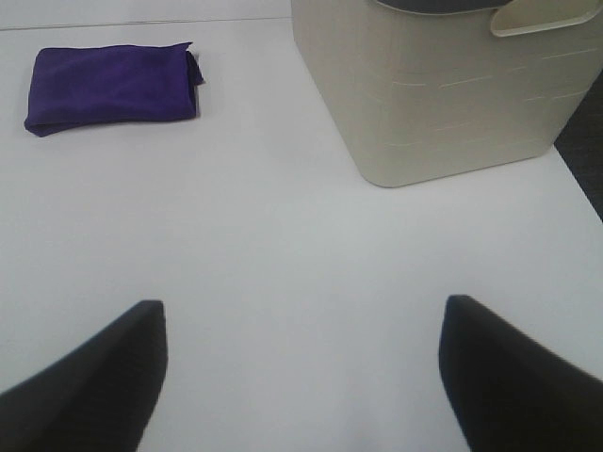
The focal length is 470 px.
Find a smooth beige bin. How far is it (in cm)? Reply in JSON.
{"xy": [443, 94], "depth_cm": 37.0}
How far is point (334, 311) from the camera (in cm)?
37.5
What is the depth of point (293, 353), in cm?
35.4
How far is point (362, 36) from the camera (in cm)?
36.5
